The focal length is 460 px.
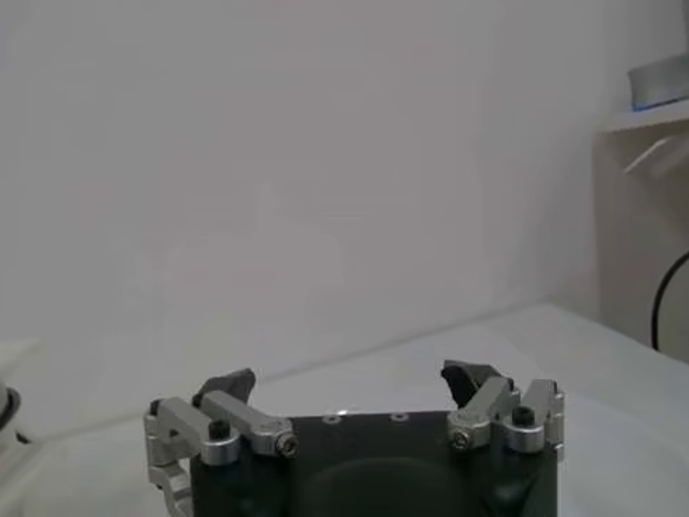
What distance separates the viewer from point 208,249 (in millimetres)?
578

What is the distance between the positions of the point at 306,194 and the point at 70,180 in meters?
0.29

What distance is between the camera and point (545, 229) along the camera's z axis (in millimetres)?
622

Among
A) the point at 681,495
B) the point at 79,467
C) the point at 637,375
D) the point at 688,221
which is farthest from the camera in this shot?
the point at 688,221

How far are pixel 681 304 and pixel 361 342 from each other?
43.3 centimetres

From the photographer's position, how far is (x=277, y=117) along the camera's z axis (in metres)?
0.56

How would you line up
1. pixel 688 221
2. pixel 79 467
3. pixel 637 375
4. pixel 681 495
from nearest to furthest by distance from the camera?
pixel 681 495
pixel 637 375
pixel 79 467
pixel 688 221

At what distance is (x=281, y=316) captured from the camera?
1.979ft

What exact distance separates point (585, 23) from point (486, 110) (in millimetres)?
155

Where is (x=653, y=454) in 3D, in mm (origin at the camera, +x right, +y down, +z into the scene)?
(192, 122, 291)

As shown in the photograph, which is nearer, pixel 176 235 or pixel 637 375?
pixel 637 375

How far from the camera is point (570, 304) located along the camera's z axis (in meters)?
0.65

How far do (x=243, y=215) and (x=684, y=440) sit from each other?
18.68 inches

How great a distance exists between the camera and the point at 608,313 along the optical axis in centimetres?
65.7

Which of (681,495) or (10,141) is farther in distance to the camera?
(10,141)

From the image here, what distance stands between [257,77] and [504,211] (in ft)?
1.15

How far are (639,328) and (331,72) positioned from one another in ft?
1.79

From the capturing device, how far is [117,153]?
547 millimetres

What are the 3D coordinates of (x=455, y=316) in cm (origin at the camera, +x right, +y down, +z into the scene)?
(14.9, 7.9, 63.1)

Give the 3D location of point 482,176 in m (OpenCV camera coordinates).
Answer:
(0.174, -0.104, 0.597)

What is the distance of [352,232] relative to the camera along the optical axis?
59.3cm

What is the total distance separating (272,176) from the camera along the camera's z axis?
569mm
